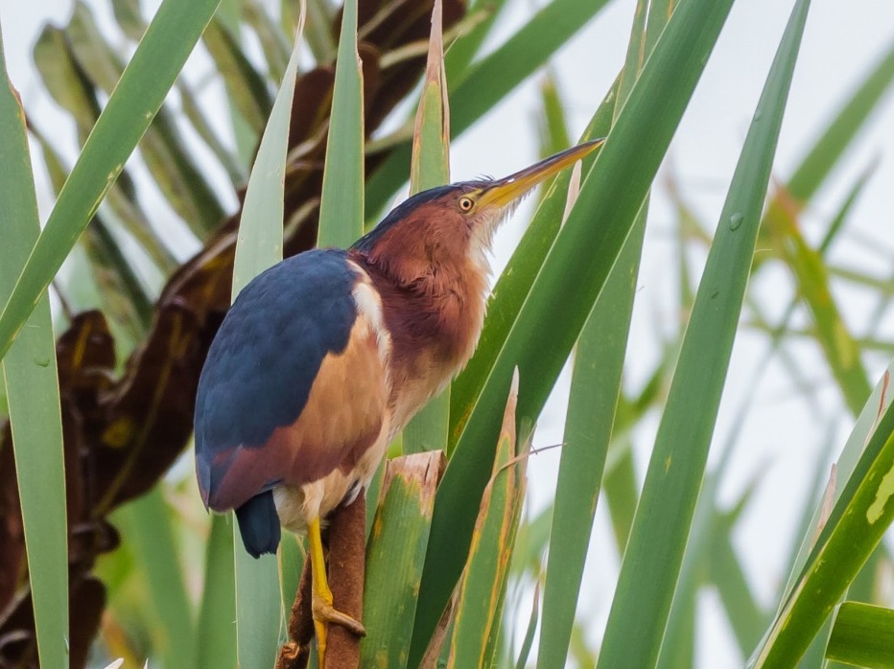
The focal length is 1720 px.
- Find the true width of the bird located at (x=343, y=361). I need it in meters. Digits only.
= 0.081
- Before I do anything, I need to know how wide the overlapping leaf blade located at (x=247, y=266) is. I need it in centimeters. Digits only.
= 2.1
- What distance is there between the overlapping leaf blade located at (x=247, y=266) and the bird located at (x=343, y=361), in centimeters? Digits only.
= 6.3
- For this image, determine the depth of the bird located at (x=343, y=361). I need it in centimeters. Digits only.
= 65.8
